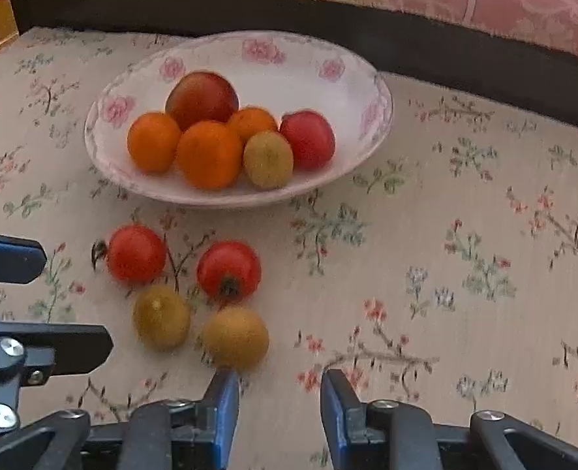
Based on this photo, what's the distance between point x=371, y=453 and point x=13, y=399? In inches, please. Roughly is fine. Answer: 3 in
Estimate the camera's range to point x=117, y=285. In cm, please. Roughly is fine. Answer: 23 cm
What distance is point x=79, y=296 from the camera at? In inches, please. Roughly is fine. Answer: 9 in
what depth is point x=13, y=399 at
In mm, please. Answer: 104 mm
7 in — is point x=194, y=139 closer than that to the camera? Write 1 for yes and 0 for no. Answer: 0
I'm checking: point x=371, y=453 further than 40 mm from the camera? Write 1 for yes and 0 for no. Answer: 1
